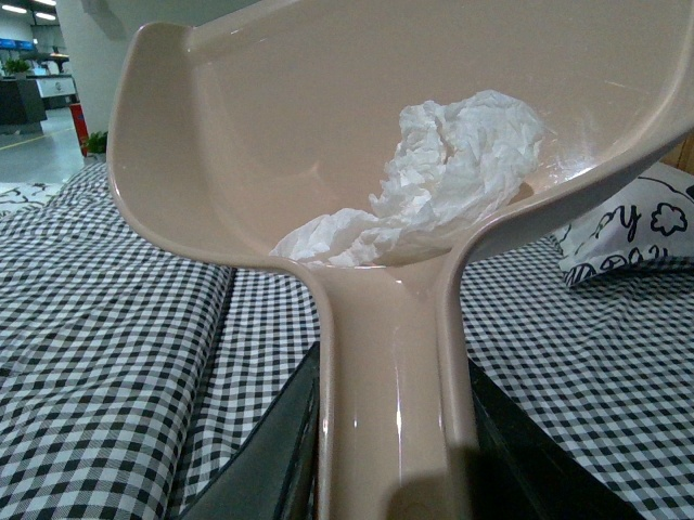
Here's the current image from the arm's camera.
[INFO] far object the beige dustpan @ (271, 141) vs the spot at pixel (644, 386): The spot at pixel (644, 386)
[INFO] far object the spot at pixel (539, 407) vs the spot at pixel (40, 230): The spot at pixel (40, 230)
[INFO] far object the spot at pixel (257, 105) vs the spot at pixel (153, 334): The spot at pixel (153, 334)
